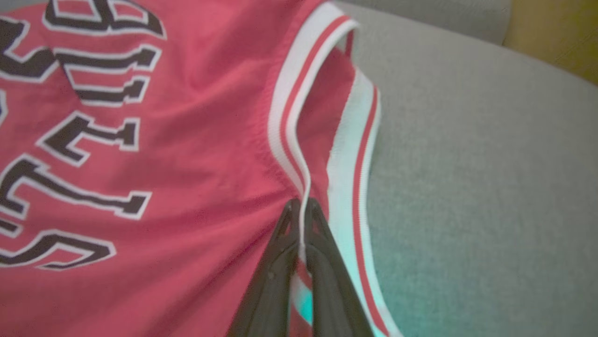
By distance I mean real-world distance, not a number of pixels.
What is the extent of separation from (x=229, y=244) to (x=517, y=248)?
5.96 inches

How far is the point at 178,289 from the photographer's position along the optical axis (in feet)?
0.287

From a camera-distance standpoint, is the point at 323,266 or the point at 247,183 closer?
the point at 323,266

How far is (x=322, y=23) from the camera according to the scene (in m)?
0.100

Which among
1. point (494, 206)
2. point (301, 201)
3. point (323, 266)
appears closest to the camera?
point (323, 266)

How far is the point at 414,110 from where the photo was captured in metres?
0.148

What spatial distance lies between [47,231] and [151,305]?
5.4 centimetres

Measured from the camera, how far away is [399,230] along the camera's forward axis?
116 millimetres

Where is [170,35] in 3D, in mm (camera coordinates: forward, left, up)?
(109, 62, 74)

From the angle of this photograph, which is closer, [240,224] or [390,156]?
[240,224]

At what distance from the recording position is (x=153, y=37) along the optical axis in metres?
0.107

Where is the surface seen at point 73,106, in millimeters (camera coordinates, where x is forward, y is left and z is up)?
(104, 107, 39)

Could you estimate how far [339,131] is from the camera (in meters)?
0.119

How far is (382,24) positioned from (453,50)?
65 mm

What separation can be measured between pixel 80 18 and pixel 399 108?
175 mm

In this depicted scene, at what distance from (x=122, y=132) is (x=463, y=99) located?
8.19 inches

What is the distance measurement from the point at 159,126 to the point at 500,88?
237 millimetres

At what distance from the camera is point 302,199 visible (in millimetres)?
97

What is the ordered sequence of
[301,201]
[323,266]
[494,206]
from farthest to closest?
[494,206] > [301,201] > [323,266]

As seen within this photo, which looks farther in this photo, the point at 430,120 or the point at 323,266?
the point at 430,120

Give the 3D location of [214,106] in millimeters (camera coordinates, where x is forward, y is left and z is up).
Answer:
(103, 38, 36)

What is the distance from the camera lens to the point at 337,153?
0.117 metres

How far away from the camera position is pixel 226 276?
9.3cm
